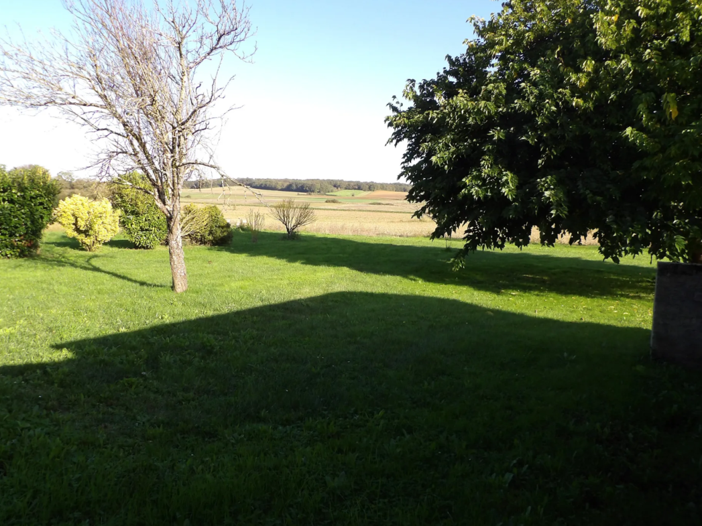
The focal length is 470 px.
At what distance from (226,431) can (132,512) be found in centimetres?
125

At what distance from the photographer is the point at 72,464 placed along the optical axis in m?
3.50

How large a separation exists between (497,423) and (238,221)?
32.1 meters

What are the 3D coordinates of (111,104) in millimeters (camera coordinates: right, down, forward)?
(-5162, -3414, 10037)

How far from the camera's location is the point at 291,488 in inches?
131

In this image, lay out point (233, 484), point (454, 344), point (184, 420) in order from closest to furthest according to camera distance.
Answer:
point (233, 484)
point (184, 420)
point (454, 344)

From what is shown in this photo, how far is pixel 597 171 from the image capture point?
11.2 m

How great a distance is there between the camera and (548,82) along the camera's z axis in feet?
37.1

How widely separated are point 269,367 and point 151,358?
1.64m

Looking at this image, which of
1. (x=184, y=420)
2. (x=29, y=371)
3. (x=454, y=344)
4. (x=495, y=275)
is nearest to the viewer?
(x=184, y=420)

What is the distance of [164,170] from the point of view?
10.7 meters

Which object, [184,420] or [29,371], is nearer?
[184,420]

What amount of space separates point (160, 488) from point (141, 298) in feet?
25.8

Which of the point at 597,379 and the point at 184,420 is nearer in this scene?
the point at 184,420

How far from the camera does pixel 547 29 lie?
12.7m

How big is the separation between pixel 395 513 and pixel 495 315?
7237 mm

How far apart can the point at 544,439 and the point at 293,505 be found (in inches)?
91.2

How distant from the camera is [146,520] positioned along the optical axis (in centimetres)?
292

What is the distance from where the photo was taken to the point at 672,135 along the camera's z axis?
32.9 ft

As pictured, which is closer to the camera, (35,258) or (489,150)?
(489,150)

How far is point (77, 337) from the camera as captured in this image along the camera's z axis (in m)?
7.08

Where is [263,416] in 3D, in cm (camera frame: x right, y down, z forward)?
(-86, 151, 458)

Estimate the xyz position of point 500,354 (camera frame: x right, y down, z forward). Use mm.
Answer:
(2158, 1315, 6712)
